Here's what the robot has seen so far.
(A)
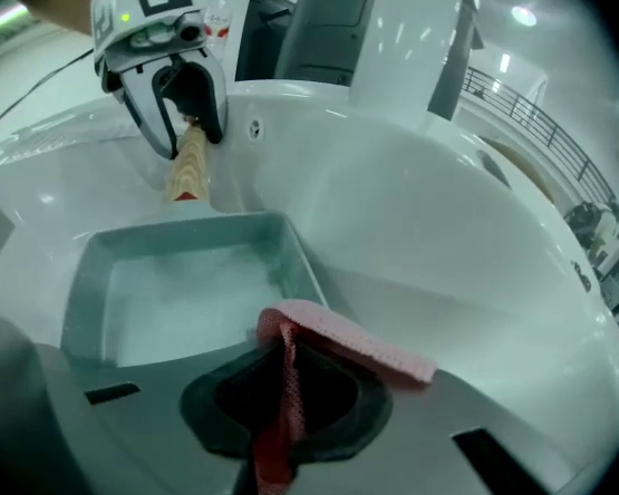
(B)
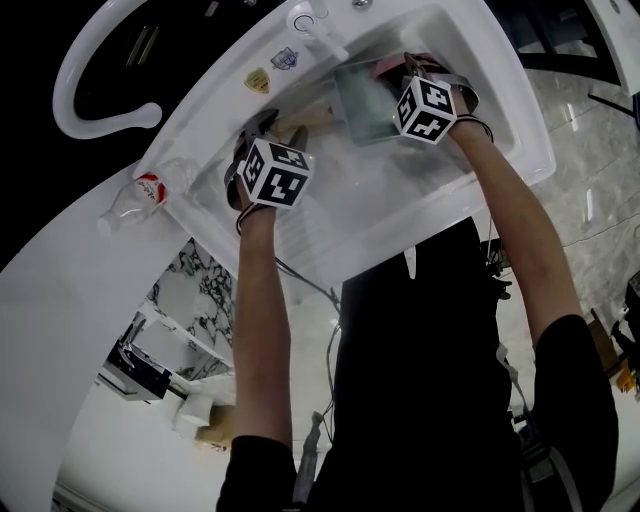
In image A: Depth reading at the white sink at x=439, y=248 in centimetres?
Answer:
7.3 centimeters
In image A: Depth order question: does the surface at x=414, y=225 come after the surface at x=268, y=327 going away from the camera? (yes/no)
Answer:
no
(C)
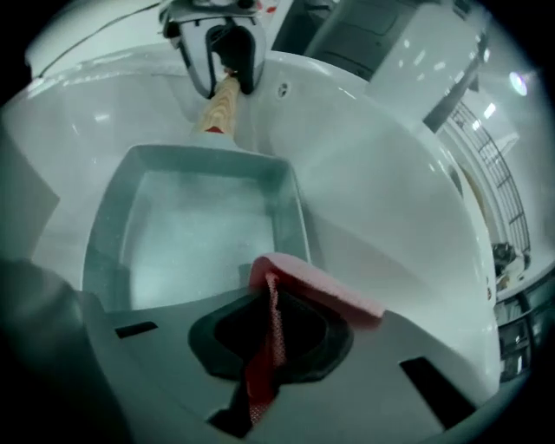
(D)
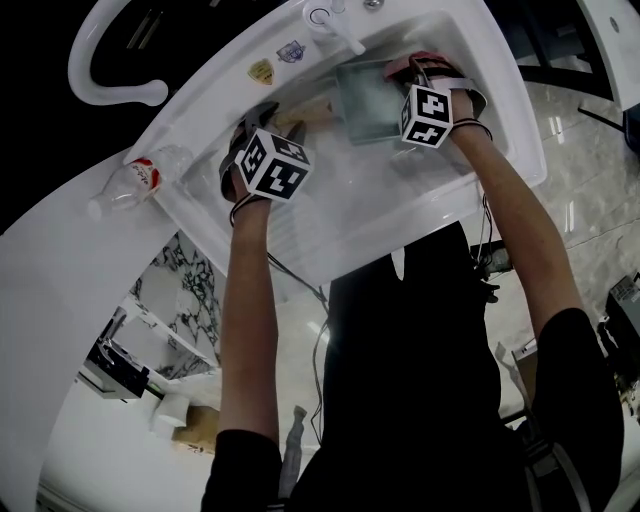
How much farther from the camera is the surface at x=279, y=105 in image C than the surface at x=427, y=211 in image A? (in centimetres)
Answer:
4.5 centimeters
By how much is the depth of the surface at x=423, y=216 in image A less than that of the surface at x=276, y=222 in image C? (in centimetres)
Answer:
5.9 centimeters
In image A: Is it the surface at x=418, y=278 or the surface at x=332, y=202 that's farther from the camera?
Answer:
the surface at x=332, y=202
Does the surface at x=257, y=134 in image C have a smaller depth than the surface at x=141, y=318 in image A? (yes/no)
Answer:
no
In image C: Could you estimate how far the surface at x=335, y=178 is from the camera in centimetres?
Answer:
9.6 centimeters
